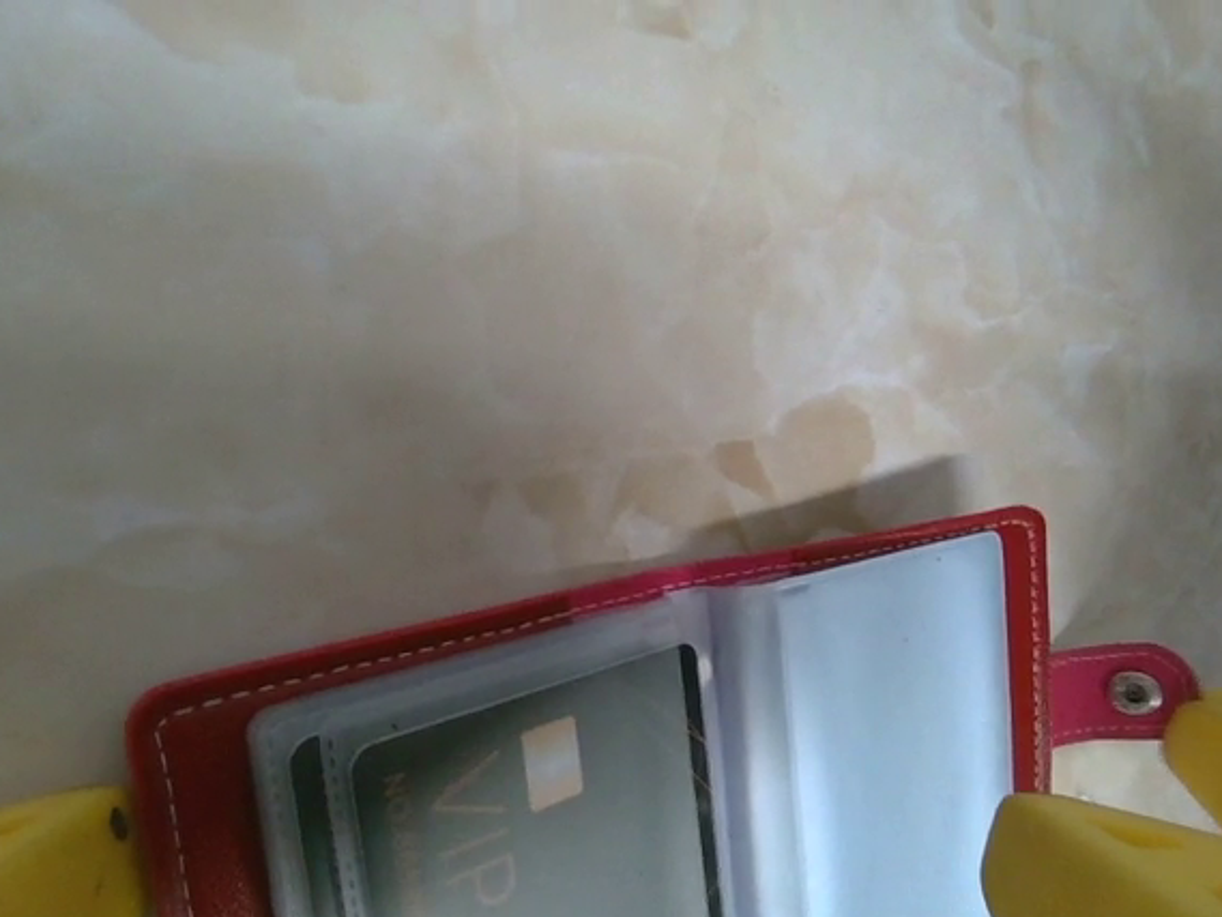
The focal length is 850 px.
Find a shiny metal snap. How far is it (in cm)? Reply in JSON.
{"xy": [1135, 692], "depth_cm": 17.8}
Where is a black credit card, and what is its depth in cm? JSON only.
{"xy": [542, 896], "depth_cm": 11.3}
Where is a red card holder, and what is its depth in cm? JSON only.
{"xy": [1077, 696], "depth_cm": 17.7}
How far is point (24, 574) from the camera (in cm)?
8.9
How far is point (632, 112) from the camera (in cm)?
12.8
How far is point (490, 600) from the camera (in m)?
0.118
